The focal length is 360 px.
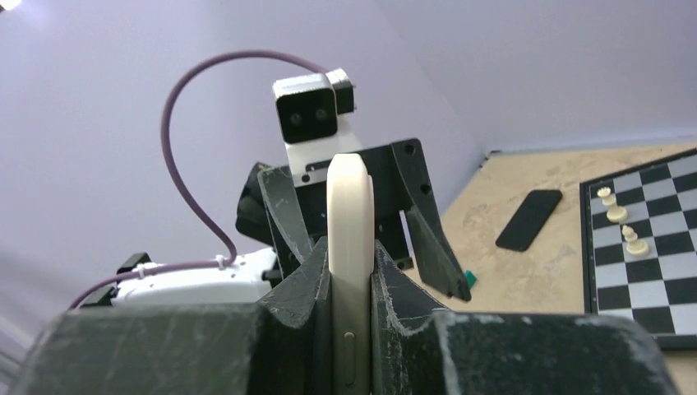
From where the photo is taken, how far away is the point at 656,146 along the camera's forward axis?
0.59 meters

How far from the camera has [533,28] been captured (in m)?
0.63

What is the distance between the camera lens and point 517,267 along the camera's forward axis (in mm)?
608

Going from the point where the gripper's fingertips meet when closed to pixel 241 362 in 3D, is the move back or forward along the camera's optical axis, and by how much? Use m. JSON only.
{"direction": "back", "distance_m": 0.116}

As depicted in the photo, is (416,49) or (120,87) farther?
(416,49)

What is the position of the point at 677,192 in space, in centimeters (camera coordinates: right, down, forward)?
(44.5, -1.4, 48.6)

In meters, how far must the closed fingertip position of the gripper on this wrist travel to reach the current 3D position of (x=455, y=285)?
0.07

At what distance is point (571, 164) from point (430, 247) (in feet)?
2.08

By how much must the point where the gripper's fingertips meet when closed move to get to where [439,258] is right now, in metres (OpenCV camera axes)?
(0.049, 0.006, 0.053)

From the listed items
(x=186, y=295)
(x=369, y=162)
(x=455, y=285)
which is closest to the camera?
(x=455, y=285)

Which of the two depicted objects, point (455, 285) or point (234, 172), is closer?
point (455, 285)

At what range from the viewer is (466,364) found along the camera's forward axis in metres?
0.03

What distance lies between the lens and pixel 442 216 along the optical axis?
895 millimetres

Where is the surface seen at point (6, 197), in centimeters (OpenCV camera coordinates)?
(-66.4, -1.0, 67.1)

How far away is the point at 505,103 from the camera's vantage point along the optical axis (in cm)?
81.0

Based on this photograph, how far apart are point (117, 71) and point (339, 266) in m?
0.81

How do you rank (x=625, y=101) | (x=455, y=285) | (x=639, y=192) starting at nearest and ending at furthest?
(x=455, y=285), (x=639, y=192), (x=625, y=101)

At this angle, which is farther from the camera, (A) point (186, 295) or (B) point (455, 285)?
(A) point (186, 295)

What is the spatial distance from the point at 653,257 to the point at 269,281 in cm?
46.9

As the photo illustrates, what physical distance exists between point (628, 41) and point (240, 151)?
2.373 ft

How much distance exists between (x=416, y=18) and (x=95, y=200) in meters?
0.79

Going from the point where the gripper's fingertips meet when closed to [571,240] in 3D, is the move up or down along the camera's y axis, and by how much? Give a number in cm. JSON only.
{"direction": "down", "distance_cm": 3.5}

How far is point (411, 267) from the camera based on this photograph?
10.51 inches

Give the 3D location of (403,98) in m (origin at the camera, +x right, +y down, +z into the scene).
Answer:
(0.120, -0.261, 0.893)

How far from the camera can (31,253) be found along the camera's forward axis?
690 mm

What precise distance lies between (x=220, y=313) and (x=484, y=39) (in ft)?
2.67

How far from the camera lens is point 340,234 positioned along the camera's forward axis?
0.10 meters
